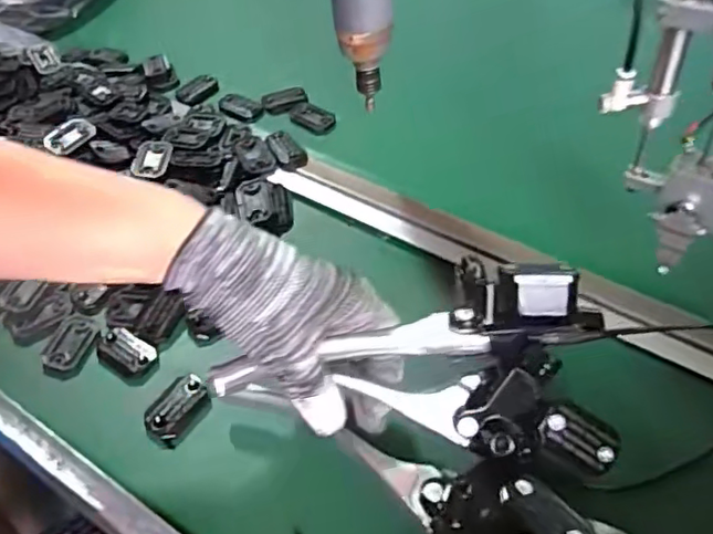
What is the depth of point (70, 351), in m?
0.45
